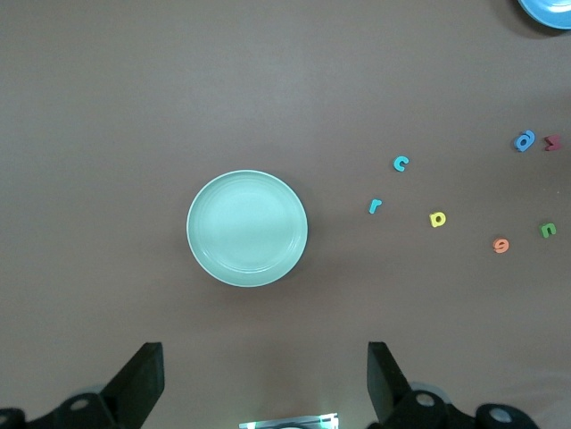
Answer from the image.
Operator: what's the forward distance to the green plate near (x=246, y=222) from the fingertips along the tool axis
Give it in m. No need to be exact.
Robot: Roughly 0.43 metres.
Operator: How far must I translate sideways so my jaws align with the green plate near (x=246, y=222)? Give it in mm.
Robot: It comes to 61 millimetres left.
